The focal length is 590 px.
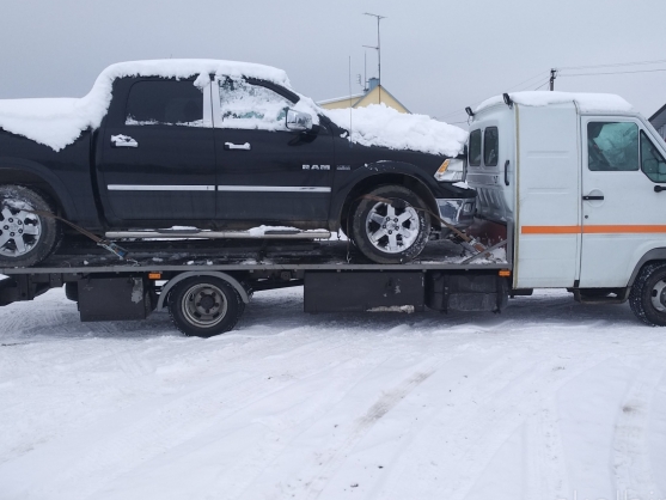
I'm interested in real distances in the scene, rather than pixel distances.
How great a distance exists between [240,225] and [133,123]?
58.5 inches

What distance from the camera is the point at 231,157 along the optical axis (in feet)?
19.9

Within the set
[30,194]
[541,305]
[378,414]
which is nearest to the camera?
[378,414]

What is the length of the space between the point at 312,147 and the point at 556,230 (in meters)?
2.75

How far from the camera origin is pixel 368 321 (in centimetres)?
703

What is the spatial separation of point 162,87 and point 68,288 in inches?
93.9

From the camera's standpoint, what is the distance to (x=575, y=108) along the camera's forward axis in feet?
20.4

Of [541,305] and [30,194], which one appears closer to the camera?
[30,194]

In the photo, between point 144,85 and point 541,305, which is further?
point 541,305

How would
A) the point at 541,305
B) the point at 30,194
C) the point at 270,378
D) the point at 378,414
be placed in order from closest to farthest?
the point at 378,414, the point at 270,378, the point at 30,194, the point at 541,305

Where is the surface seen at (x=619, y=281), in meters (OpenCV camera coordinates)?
(3.16, 0.35, 6.41)

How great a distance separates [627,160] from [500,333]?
2.31 m

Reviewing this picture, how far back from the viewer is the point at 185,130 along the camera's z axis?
605cm

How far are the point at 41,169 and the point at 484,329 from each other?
4.92 metres

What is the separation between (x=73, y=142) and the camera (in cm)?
594

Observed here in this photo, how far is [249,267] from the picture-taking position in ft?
20.1

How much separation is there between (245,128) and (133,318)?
2.31 m

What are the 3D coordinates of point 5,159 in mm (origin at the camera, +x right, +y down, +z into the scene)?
(-3226, -891, 5906)

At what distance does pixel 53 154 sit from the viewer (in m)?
5.93

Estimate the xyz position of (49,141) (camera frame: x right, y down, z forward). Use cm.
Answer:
(-280, -107, 591)

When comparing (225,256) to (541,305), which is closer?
(225,256)

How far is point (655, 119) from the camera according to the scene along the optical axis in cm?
1879

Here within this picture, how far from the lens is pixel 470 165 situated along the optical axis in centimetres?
760
